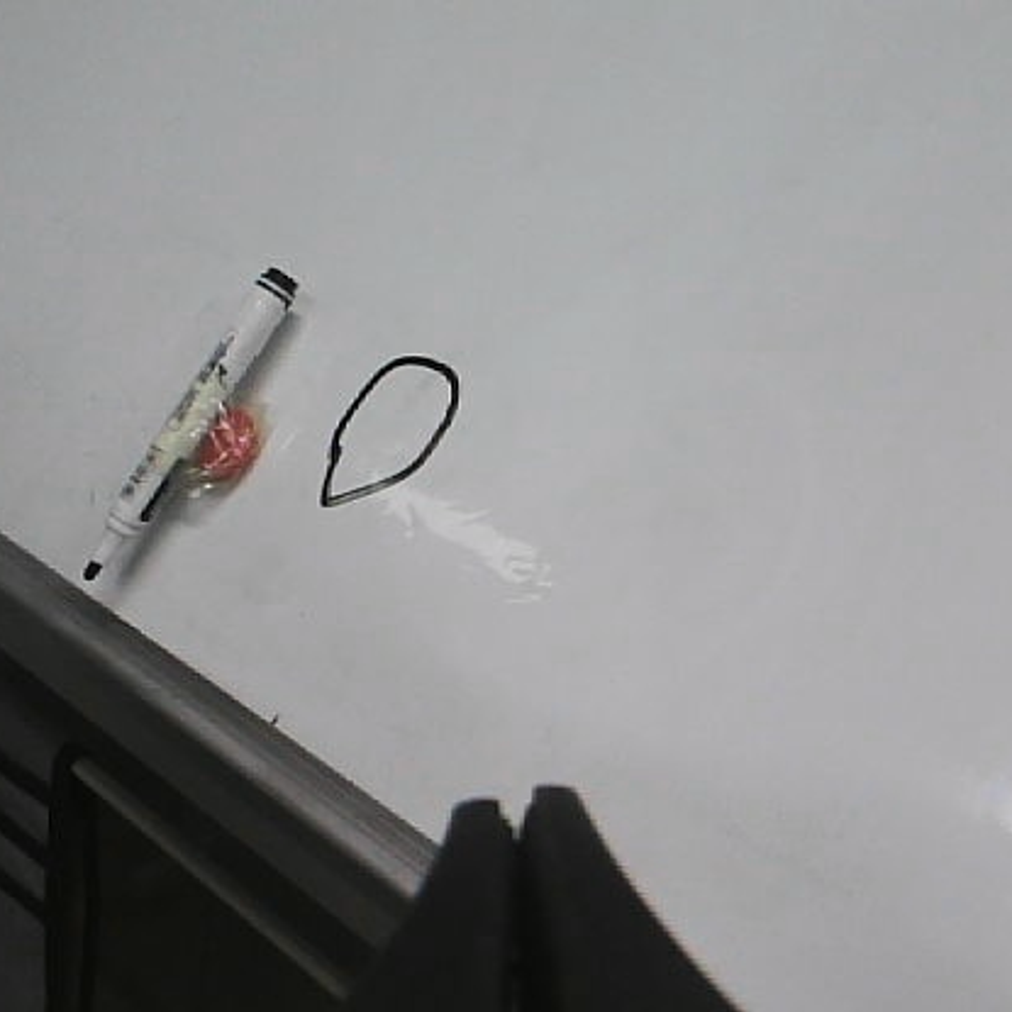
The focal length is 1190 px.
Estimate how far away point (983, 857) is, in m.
0.313
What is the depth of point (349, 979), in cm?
46.8
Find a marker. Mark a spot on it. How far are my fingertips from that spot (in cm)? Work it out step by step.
Where the fingertips would meet: at (528, 884), depth ~ 11.7 cm
Marker: at (271, 298), depth ~ 45.0 cm
Forward = object depth - fingertip depth = 45.0 - 11.7 = 33.3 cm
Right of the fingertips ~ -9.5 cm
Down from the fingertips ~ -13.0 cm
Total distance = sqrt(forward**2 + right**2 + down**2) = sqrt(33.3**2 + (-9.5)**2 + (-13.0)**2) = 37.0 cm
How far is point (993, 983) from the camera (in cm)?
30.4
